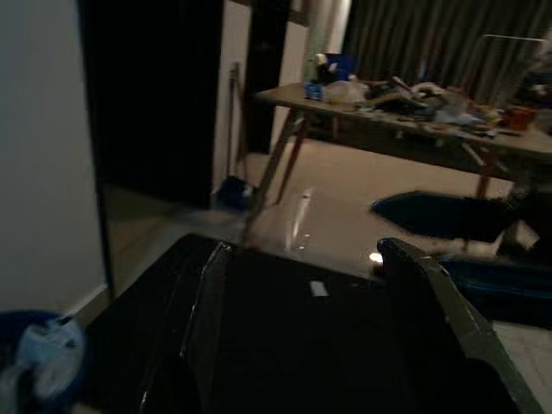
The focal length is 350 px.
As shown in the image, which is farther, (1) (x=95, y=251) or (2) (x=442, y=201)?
(1) (x=95, y=251)

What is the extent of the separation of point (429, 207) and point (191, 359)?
164 millimetres

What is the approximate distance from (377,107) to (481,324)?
1.317m

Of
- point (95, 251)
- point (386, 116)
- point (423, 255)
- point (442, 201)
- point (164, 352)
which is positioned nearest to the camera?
point (164, 352)

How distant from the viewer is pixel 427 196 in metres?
0.193

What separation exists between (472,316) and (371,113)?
1225 mm

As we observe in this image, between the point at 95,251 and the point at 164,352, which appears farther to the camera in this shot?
the point at 95,251

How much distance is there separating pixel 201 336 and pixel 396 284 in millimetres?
51

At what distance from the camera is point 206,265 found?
87mm

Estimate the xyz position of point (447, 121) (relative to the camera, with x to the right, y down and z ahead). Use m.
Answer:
(0.635, -0.318, 1.314)

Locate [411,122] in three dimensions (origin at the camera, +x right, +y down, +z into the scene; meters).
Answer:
(0.453, -0.282, 1.192)

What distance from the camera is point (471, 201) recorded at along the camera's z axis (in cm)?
19.3

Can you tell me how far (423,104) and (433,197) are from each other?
1.252 metres

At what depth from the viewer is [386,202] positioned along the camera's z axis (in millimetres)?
197

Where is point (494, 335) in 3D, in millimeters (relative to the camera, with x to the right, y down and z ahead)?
(43, 26, 69)

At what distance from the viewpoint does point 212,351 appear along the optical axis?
0.277 feet

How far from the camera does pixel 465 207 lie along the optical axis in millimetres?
192

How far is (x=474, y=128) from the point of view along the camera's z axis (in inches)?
50.31

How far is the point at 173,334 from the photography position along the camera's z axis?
0.222 feet

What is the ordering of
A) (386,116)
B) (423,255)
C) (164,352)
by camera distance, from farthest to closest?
(386,116) > (423,255) > (164,352)

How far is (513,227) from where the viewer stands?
190mm

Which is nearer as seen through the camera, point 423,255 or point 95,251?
point 423,255
